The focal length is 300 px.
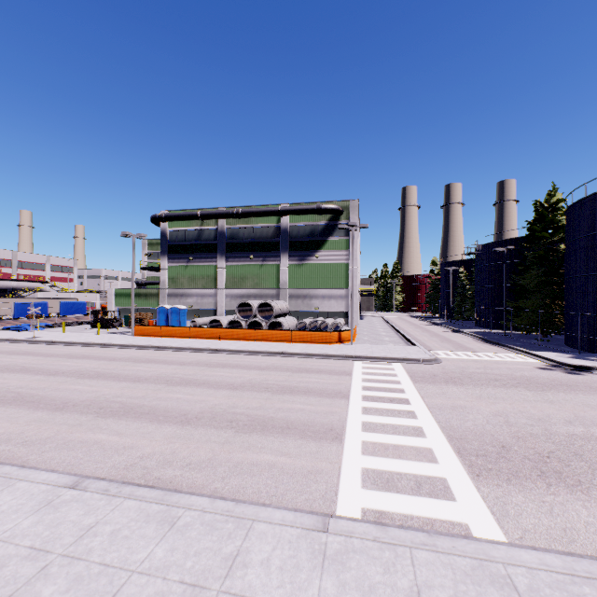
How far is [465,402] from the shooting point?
1180 centimetres

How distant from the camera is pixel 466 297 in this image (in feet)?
180

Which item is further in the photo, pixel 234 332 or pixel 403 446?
pixel 234 332

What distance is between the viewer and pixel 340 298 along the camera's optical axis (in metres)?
33.8

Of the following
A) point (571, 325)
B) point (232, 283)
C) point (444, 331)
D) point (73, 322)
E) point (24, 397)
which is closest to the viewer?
point (24, 397)

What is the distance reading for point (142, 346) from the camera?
77.1ft

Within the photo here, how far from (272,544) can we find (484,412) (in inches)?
370

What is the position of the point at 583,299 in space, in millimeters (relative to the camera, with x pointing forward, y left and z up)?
(23781, -22704, -111)

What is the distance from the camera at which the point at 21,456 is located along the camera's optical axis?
24.5ft

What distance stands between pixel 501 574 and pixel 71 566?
5.94 m

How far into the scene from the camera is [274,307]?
2886 cm

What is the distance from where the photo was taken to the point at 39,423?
9.47 metres

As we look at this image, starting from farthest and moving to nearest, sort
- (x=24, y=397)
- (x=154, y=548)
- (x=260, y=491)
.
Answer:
(x=24, y=397) > (x=260, y=491) > (x=154, y=548)

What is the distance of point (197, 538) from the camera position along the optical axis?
465cm

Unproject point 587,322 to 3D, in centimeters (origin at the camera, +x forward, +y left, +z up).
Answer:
(2336, -2259, -186)

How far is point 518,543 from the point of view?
495 centimetres

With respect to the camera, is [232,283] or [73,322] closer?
[232,283]

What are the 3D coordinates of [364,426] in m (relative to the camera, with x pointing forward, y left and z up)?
(9.45, -2.08, -4.06)

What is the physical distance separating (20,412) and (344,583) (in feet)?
39.4

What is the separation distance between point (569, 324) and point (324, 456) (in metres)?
29.2

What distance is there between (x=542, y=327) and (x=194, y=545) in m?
37.0

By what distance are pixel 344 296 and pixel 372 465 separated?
27054 millimetres

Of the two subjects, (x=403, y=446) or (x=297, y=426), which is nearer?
(x=403, y=446)
